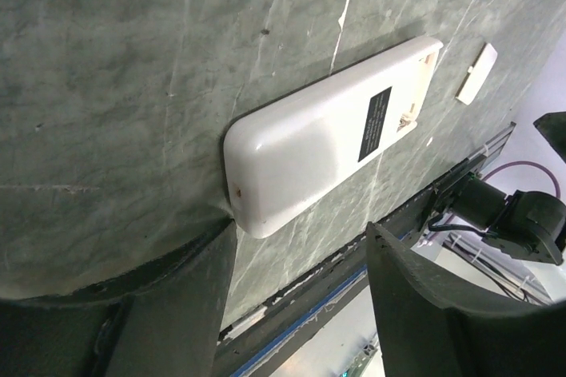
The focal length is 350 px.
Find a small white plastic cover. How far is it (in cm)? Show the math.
Pixel: (478, 71)
Edge pixels: (461, 101), (493, 47)
Size in pixels = sqrt((493 - 461)**2 + (101 - 47)**2) = 63 px
Physical size ~ 5.0 cm
Distance = focal length * physical size / size in pixels = 350 * 5.0 / 63 = 27.8 cm
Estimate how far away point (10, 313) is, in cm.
4.1
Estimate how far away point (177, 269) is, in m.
0.089
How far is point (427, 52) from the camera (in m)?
0.168
